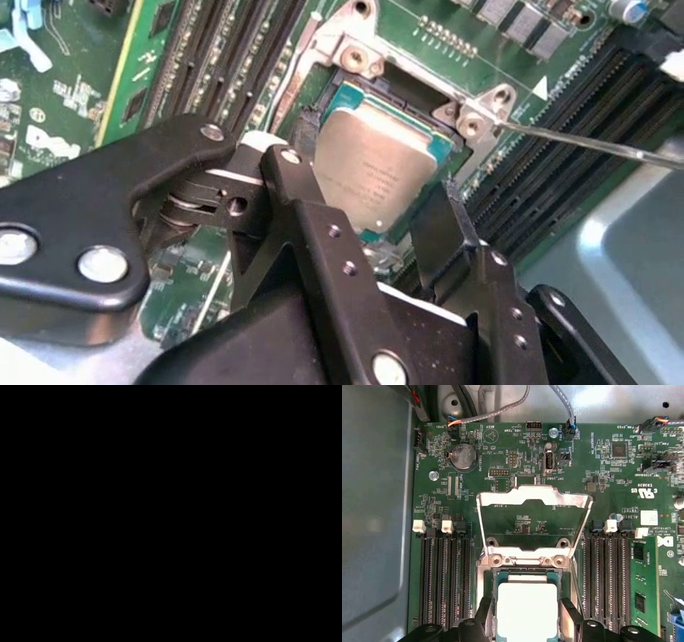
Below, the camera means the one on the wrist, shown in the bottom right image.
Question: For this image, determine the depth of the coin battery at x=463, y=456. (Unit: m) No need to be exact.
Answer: 0.16 meters, roughly.

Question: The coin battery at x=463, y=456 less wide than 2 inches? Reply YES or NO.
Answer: YES

